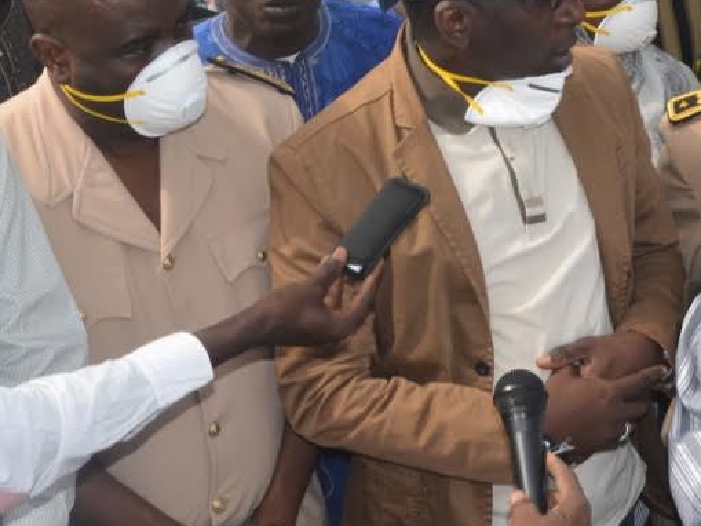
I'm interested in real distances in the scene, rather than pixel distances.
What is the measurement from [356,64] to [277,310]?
1.61 m

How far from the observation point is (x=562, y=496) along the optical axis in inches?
83.2

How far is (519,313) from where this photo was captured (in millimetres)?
2698

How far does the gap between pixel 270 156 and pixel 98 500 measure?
809mm

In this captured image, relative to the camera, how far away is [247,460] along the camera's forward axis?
2.83m

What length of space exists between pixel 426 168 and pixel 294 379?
0.52 metres

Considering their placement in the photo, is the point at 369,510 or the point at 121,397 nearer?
the point at 121,397

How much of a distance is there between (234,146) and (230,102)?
14cm

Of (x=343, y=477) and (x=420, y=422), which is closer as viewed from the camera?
(x=420, y=422)

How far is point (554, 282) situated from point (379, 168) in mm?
449

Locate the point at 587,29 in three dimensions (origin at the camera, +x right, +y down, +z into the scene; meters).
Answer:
(0.68, -0.67, 3.60)

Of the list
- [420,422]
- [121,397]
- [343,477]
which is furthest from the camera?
[343,477]

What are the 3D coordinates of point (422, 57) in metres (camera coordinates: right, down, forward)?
(0.16, -0.46, 2.78)

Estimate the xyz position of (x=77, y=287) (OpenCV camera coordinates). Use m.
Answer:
(-0.59, 0.05, 2.71)

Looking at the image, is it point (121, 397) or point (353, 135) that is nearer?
point (121, 397)

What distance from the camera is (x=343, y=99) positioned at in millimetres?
2754

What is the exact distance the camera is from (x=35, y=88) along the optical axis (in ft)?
9.40

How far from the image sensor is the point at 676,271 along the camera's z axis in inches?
113

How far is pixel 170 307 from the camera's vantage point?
108 inches

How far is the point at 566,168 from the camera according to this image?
9.16 ft

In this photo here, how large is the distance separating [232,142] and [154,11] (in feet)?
1.12

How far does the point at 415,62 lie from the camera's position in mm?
2782

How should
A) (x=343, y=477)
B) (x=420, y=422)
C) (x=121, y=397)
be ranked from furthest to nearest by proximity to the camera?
(x=343, y=477) → (x=420, y=422) → (x=121, y=397)
